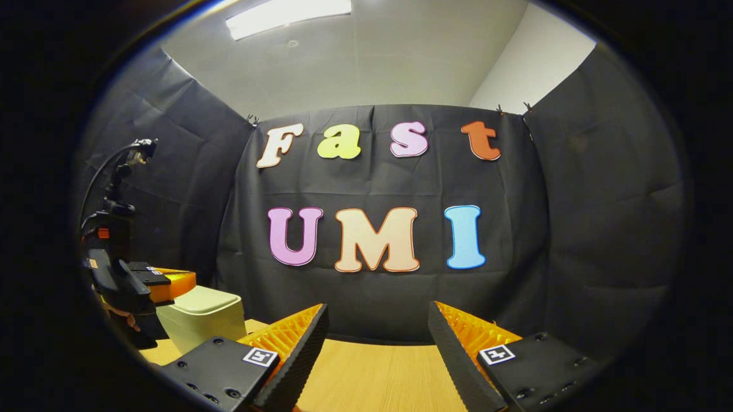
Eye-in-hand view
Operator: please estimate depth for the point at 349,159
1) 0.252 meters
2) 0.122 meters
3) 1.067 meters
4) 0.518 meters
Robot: 3)
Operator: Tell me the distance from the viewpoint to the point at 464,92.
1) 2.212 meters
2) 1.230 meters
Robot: 1)
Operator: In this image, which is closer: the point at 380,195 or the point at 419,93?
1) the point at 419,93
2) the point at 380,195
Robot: 2)
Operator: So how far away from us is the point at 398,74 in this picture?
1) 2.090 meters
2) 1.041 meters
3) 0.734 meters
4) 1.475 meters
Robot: 1)
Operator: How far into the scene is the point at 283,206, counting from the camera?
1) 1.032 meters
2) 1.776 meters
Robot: 1)
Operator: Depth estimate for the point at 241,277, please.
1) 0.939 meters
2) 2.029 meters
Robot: 1)
